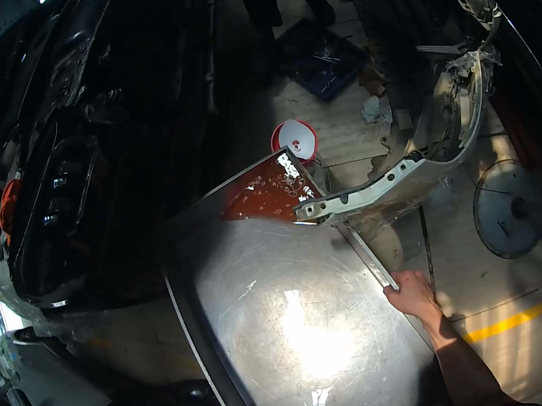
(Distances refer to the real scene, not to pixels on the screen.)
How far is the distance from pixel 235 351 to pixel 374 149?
0.94 m

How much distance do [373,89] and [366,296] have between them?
896 mm

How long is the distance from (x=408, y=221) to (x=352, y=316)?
62.7 cm

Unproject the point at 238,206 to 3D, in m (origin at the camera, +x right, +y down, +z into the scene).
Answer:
(-0.093, 0.010, 0.740)

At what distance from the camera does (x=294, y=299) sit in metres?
0.59

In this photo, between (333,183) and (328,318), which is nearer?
(328,318)

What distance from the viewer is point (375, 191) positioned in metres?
0.41

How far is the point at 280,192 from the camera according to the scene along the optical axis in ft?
2.32

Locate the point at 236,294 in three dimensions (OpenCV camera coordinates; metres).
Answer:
(-0.096, 0.237, 0.638)

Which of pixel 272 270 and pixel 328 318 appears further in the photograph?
pixel 272 270

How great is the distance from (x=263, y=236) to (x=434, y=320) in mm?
482

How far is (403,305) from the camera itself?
38.4 cm

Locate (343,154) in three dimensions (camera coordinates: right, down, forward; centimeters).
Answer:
(31.3, -21.5, 107.9)

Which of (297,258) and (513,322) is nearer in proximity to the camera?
(297,258)

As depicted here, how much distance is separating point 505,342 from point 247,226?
52.84 inches

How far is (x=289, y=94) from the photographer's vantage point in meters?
1.18

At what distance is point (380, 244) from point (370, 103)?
0.64 metres

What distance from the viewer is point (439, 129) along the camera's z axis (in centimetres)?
63.0

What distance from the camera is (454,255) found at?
880 mm

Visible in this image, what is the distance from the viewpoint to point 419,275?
0.41 meters

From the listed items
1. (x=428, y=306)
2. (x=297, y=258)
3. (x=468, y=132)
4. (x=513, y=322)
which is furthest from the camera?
(x=513, y=322)

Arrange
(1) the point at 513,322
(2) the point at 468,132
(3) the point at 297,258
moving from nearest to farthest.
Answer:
1. (2) the point at 468,132
2. (3) the point at 297,258
3. (1) the point at 513,322

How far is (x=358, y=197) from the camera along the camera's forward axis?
0.42 m
